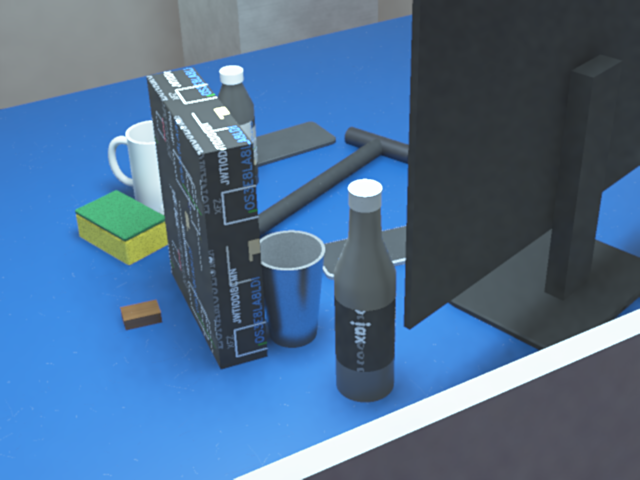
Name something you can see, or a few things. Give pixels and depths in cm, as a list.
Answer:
- box [210,214]: 93.9 cm
- bottle [365,301]: 92.5 cm

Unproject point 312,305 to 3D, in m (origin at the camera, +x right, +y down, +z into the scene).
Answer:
(-0.008, 0.069, 1.043)

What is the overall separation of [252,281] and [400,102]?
0.668 m

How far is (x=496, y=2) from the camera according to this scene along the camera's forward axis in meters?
0.842

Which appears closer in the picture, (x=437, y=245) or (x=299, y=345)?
(x=437, y=245)

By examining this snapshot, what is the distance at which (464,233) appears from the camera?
94.8 centimetres

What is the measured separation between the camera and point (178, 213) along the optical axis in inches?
41.78

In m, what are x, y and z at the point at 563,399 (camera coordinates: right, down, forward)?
(0.169, 0.111, 0.686)

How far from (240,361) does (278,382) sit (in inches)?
1.99

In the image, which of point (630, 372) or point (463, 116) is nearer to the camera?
point (630, 372)

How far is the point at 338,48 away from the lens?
69.96 inches

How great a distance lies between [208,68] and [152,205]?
1.596 feet

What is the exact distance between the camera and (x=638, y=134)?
116.0 centimetres

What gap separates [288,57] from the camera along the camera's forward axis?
1748 mm

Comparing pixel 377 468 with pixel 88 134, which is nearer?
pixel 377 468

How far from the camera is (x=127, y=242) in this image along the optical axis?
1192 mm

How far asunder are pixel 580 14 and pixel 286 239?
1.233ft

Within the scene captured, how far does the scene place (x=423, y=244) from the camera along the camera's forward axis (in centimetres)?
90.1
